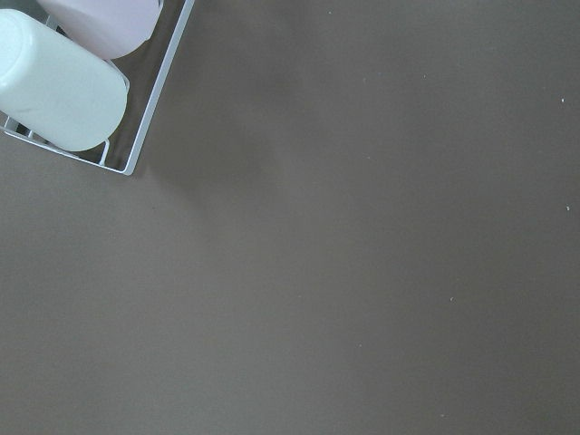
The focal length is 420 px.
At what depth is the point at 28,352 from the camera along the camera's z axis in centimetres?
40.2

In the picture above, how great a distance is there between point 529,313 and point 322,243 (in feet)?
0.625

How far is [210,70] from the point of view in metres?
0.409

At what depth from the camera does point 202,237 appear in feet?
1.301

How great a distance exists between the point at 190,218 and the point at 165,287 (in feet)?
0.226

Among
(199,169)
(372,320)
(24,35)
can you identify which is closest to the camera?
(24,35)

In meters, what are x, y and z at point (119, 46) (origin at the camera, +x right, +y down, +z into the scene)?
(-0.130, -0.131, 0.319)

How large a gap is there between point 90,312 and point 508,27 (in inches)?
18.66

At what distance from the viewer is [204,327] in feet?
1.279

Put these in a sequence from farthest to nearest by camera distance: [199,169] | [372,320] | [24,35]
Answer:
[199,169]
[372,320]
[24,35]

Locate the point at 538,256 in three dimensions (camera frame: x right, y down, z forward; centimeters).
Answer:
(21.9, 3.2, 37.0)

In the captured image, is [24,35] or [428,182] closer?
[24,35]

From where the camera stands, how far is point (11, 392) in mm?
400

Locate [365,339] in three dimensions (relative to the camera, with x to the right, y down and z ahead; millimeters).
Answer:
(67, 107, 377)

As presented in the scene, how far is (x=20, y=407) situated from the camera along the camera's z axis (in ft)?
1.306

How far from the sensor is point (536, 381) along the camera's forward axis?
36.2cm

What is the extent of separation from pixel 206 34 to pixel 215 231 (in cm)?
19.3

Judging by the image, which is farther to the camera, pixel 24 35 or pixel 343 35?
pixel 343 35

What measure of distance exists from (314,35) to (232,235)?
206 millimetres

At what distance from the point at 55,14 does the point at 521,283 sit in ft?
1.384

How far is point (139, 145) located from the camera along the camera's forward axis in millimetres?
408

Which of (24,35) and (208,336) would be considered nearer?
(24,35)

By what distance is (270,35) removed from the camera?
1.335 feet
